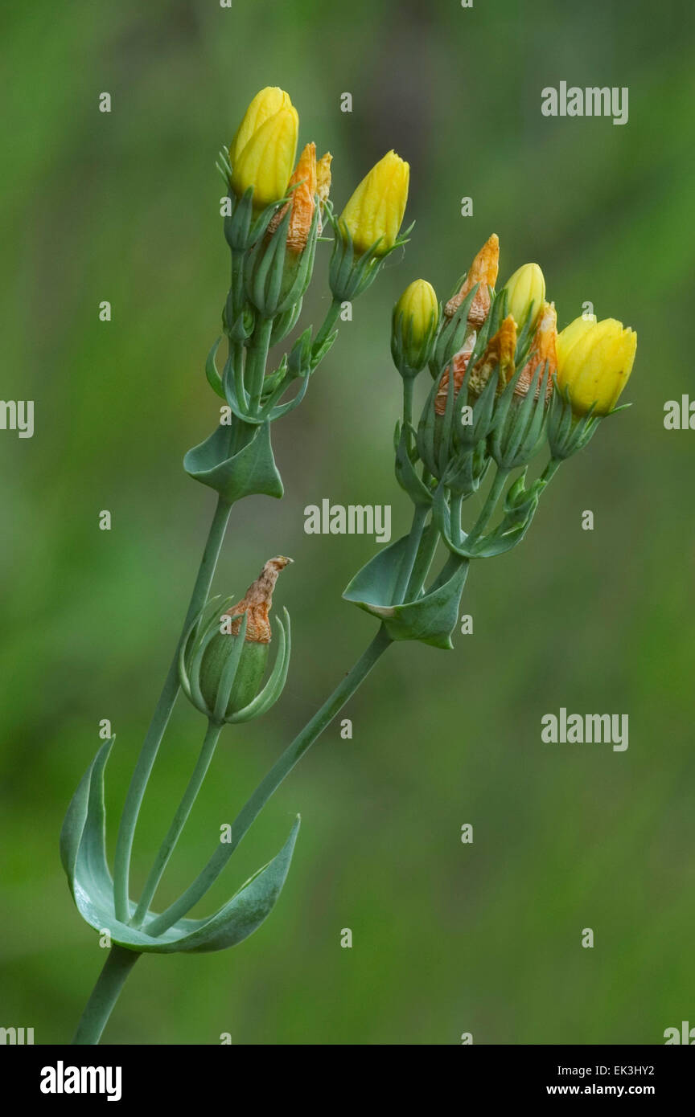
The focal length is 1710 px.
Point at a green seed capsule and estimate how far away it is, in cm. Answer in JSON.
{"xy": [232, 652], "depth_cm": 13.7}
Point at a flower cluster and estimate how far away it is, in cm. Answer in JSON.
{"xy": [281, 280], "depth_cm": 13.7}
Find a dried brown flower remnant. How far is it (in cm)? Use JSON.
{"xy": [299, 201], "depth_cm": 13.8}
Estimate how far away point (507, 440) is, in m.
0.137
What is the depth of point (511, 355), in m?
0.136
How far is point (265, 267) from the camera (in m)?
0.137
